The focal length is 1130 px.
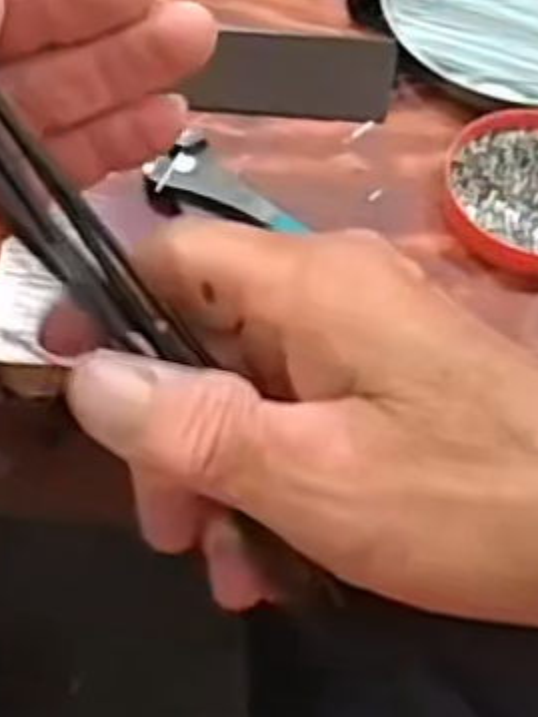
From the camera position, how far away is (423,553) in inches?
8.17

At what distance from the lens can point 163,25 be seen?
0.761 feet

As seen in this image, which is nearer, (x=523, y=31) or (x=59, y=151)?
(x=59, y=151)

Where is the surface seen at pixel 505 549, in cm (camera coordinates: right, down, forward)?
(4.1, 3.3, 20.5)

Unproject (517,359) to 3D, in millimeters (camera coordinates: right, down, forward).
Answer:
(46, 0, 218)

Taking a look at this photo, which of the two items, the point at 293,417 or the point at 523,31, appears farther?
the point at 523,31

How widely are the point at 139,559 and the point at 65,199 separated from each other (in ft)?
1.894

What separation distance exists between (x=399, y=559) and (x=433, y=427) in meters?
0.024

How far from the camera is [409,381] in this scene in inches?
8.27

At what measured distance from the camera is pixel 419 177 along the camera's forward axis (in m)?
0.520

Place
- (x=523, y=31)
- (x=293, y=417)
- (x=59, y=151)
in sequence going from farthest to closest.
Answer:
(x=523, y=31)
(x=59, y=151)
(x=293, y=417)

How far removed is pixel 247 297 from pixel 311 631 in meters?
0.401

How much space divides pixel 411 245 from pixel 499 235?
40 millimetres

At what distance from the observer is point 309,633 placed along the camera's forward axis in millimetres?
603

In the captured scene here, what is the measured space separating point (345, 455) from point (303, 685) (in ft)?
1.381

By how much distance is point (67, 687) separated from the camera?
796 mm

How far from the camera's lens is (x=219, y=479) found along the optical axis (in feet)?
0.723

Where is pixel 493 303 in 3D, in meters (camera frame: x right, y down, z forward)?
(0.092, -0.024, 0.478)

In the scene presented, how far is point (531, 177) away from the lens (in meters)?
0.516

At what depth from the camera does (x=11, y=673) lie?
31.44 inches

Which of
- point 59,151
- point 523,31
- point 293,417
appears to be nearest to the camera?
point 293,417

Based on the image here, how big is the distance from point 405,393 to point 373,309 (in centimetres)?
1.9
